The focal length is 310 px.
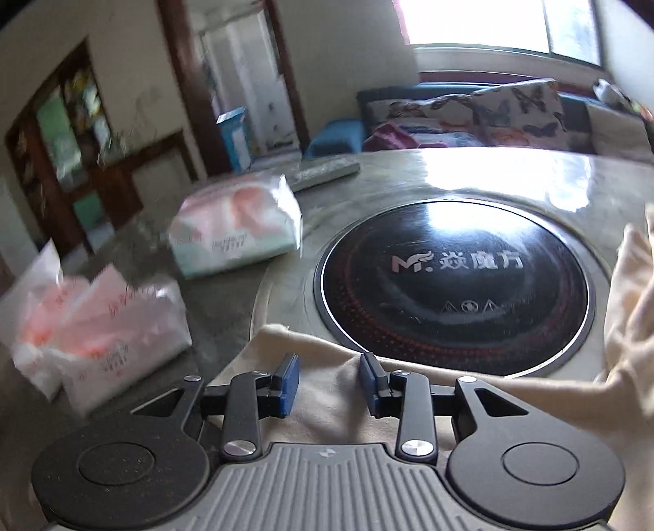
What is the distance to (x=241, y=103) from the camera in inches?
131.95

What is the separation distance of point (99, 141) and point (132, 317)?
322.7cm

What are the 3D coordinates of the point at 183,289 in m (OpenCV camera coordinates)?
(-0.141, 0.002, 0.272)

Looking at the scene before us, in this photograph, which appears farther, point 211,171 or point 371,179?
point 211,171

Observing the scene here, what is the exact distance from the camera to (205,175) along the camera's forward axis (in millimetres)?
2079

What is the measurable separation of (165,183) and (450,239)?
243.2cm

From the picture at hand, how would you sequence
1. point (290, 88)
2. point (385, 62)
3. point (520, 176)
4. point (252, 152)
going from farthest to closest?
point (252, 152) > point (290, 88) > point (385, 62) > point (520, 176)

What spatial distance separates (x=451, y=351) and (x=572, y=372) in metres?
0.081

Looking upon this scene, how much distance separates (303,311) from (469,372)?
0.399 ft

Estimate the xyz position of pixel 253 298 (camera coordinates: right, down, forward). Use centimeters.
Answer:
(-6.1, 0.9, 24.1)

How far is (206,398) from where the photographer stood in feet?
0.297

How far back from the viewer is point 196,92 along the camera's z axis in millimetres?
1722

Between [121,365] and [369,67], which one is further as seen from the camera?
[369,67]

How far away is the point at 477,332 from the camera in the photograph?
0.173m

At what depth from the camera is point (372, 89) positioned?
1.489 metres

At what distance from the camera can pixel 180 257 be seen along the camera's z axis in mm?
256

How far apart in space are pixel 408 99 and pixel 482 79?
733mm

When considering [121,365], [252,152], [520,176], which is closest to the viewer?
[121,365]

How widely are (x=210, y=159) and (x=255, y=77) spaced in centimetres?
221.3

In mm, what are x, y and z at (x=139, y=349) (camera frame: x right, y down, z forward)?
(-131, 43, 177)

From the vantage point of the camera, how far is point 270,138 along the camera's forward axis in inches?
151.56

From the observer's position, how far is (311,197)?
0.376 metres

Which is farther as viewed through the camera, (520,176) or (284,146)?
(284,146)
